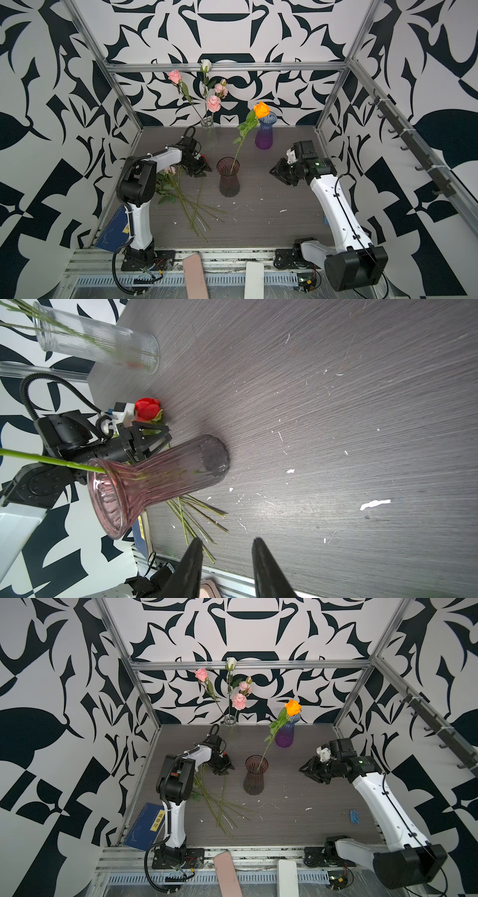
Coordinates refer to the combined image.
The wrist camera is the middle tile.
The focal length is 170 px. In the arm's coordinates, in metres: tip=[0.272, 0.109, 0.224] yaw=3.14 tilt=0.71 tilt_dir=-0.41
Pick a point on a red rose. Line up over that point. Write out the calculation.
Red rose: at (147, 410)
Spot straight below the gripper: (310, 461)
Offset right in the picture ≈ -0.387 m
Offset up in the picture ≈ 0.076 m
Picture right, in the arm's axes = (cos(yaw), sin(yaw)) = (cos(3.14), sin(3.14)) = (-1.000, 0.002)
Picture up, in the arm's axes = (-sin(yaw), cos(yaw)) = (-0.002, -1.000)
Move = offset right · picture right + offset up · picture up = -0.387 · (-1.000, 0.002) + 0.076 · (-0.002, -1.000) = (0.387, -0.077) m
New position = tip + move = (0.272, 0.109) + (0.387, -0.077) = (0.659, 0.032) m
Length of the move = √(0.387² + (-0.077)²) = 0.395 m
Lined up before moving (within 0.02 m)? 0.395 ≥ 0.02, so no
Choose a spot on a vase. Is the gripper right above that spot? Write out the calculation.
Vase: at (160, 475)
Spot straight below the gripper: (310, 461)
Offset right in the picture ≈ -0.161 m
Offset up in the picture ≈ -0.010 m
Picture right, in the arm's axes = (cos(yaw), sin(yaw)) = (cos(3.14), sin(3.14)) = (-1.000, 0.002)
Picture up, in the arm's axes = (-sin(yaw), cos(yaw)) = (-0.002, -1.000)
Move = offset right · picture right + offset up · picture up = -0.161 · (-1.000, 0.002) + (-0.010) · (-0.002, -1.000) = (0.161, 0.010) m
New position = tip + move = (0.272, 0.109) + (0.161, 0.010) = (0.433, 0.119) m
Length of the move = √(0.161² + 0.010²) = 0.161 m
Lined up (within 0.02 m)? 0.161 ≥ 0.02, so no
